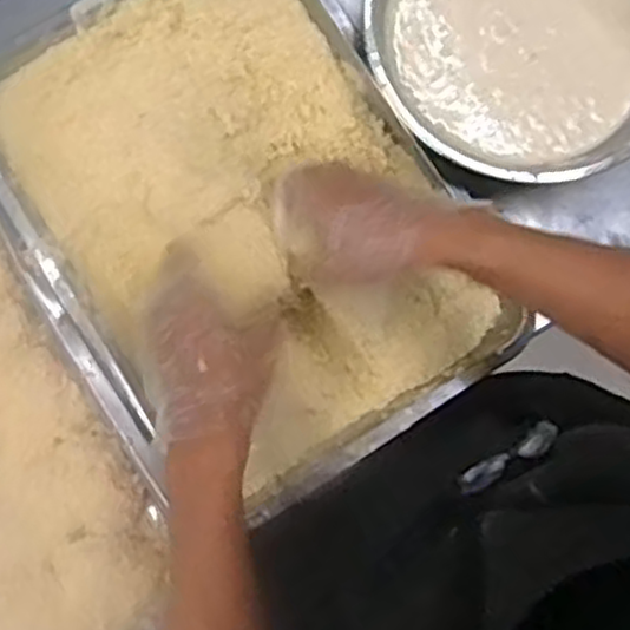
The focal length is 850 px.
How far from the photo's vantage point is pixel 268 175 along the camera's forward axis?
1.966ft

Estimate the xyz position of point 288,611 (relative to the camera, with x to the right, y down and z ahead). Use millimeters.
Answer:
(-17, 179, 533)

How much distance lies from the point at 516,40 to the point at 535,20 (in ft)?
0.068

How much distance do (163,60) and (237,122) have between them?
7.4cm

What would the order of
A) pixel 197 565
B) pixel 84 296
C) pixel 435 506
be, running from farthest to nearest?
pixel 84 296 → pixel 435 506 → pixel 197 565

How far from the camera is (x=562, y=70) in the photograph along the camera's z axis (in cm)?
63.5

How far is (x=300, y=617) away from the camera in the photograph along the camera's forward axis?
1.719 ft

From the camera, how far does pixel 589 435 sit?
495mm

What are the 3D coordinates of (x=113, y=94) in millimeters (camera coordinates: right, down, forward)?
(-150, -164, 616)

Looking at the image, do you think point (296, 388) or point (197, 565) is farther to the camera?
point (296, 388)

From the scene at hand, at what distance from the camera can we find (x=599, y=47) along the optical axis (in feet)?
2.092

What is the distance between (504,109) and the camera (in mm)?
630

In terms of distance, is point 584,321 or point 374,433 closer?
point 584,321

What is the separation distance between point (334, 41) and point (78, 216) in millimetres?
231

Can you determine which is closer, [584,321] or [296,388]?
[584,321]

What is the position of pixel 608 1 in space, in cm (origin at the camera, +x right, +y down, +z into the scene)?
(22.0, -23.6, 63.6)

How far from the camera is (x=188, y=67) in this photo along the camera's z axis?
62.7 centimetres

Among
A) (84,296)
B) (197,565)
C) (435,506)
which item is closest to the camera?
(197,565)

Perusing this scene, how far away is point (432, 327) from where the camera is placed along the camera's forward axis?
610 mm

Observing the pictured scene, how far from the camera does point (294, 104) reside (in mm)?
639

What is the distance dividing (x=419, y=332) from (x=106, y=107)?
28.2 cm

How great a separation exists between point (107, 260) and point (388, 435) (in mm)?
238

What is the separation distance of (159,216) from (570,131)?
30.7cm
